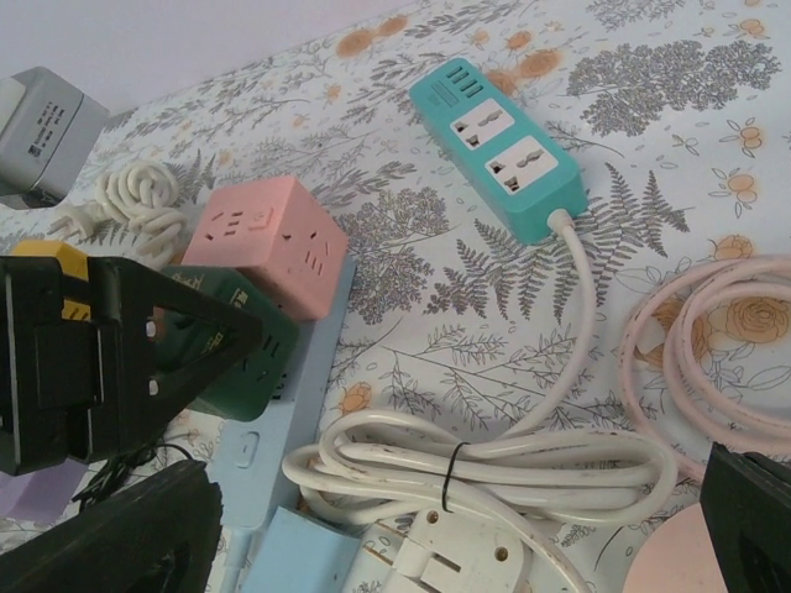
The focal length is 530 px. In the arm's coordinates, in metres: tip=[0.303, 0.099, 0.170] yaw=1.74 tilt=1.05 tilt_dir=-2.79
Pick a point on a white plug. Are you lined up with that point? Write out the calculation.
White plug: at (460, 556)
Where the gripper would land if it went straight down: (581, 572)
Offset right in the picture ≈ -0.054 m
Offset up in the picture ≈ 0.009 m
Picture right, in the arm's axes = (cos(yaw), sin(yaw)) = (cos(1.74), sin(1.74)) = (-0.168, 0.986)
Picture up, in the arm's axes = (-sin(yaw), cos(yaw)) = (-0.986, -0.168)
Move = offset right * picture right + offset up * picture up = -0.054 * (-0.168, 0.986) + 0.009 * (-0.986, -0.168) = (0.000, -0.055) m
New position = tip + move = (0.303, 0.099) + (0.000, -0.055) = (0.303, 0.044) m
Length of the move = sqrt(0.000^2 + (-0.055)^2) = 0.055 m
Lined up (within 0.02 m)? 0.055 >= 0.02, so no
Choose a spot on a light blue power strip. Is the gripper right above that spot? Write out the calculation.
Light blue power strip: at (256, 444)
Where the gripper would land if it went straight down: (581, 572)
Offset right in the picture ≈ -0.165 m
Offset up in the picture ≈ 0.066 m
Picture right, in the arm's axes = (cos(yaw), sin(yaw)) = (cos(1.74), sin(1.74)) = (-0.168, 0.986)
Picture up, in the arm's axes = (-sin(yaw), cos(yaw)) = (-0.986, -0.168)
Move = offset right * picture right + offset up * picture up = -0.165 * (-0.168, 0.986) + 0.066 * (-0.986, -0.168) = (-0.037, -0.174) m
New position = tip + move = (0.303, 0.099) + (-0.037, -0.174) = (0.266, -0.075) m
Length of the move = sqrt((-0.037)^2 + (-0.174)^2) = 0.178 m
Lined up (within 0.02 m)? 0.178 >= 0.02, so no
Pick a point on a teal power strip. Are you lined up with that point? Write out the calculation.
Teal power strip: at (518, 167)
Where the gripper would land if it went straight down: (581, 572)
Offset right in the picture ≈ -0.012 m
Offset up in the picture ≈ 0.212 m
Picture right, in the arm's axes = (cos(yaw), sin(yaw)) = (cos(1.74), sin(1.74)) = (-0.168, 0.986)
Picture up, in the arm's axes = (-sin(yaw), cos(yaw)) = (-0.986, -0.168)
Move = offset right * picture right + offset up * picture up = -0.012 * (-0.168, 0.986) + 0.212 * (-0.986, -0.168) = (-0.207, -0.047) m
New position = tip + move = (0.303, 0.099) + (-0.207, -0.047) = (0.096, 0.052) m
Length of the move = sqrt((-0.207)^2 + (-0.047)^2) = 0.212 m
Lined up (within 0.02 m)? 0.212 >= 0.02, so no
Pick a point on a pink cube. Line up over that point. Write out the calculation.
Pink cube: at (267, 234)
Where the gripper would land if it went straight down: (581, 572)
Offset right in the picture ≈ -0.133 m
Offset up in the picture ≈ 0.152 m
Picture right, in the arm's axes = (cos(yaw), sin(yaw)) = (cos(1.74), sin(1.74)) = (-0.168, 0.986)
Picture up, in the arm's axes = (-sin(yaw), cos(yaw)) = (-0.986, -0.168)
Move = offset right * picture right + offset up * picture up = -0.133 * (-0.168, 0.986) + 0.152 * (-0.986, -0.168) = (-0.128, -0.157) m
New position = tip + move = (0.303, 0.099) + (-0.128, -0.157) = (0.175, -0.058) m
Length of the move = sqrt((-0.128)^2 + (-0.157)^2) = 0.203 m
Already lined up (within 0.02 m)? 0.203 >= 0.02, so no
